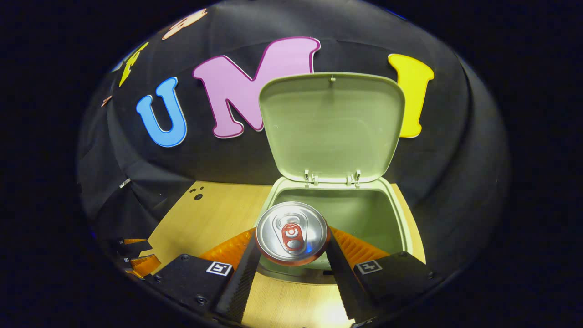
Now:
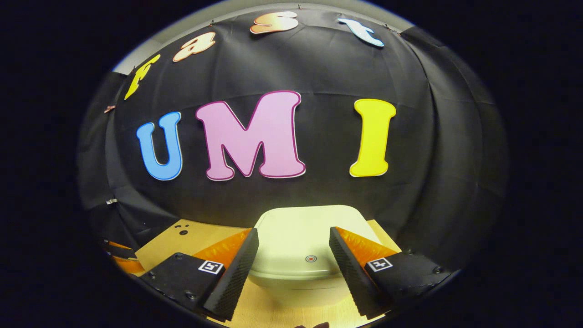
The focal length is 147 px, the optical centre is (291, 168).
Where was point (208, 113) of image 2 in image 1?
[207, 70]
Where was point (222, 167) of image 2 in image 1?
[230, 123]
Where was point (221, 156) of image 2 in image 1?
[227, 111]
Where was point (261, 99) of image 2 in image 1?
[269, 47]
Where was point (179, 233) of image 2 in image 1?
[194, 198]
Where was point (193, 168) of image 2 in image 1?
[198, 128]
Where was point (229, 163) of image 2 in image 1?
[237, 118]
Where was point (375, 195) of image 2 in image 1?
[401, 158]
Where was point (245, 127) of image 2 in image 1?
[251, 78]
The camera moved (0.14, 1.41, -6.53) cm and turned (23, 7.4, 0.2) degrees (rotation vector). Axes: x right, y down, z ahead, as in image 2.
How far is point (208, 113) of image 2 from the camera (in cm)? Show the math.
Same point in image 1: (207, 70)
Lens distortion: too large to triangulate
Depth ≈ 38.7 cm
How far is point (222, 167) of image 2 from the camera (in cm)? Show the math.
Same point in image 1: (230, 123)
Lens distortion: too large to triangulate
Depth ≈ 45.3 cm
